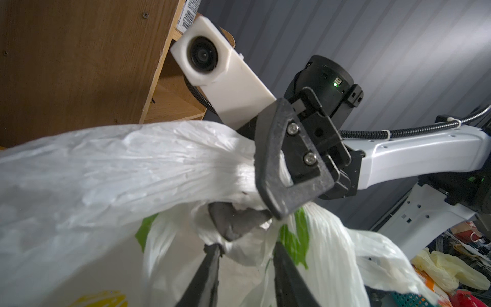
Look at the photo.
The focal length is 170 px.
Q: What is the two-direction offset between the gripper axis and the bag located at (x=84, y=182)?
A: left by 2.1 inches and up by 2.1 inches
Q: How far does the camera sit from the bag located at (x=84, y=182)?
A: approx. 2.3 inches
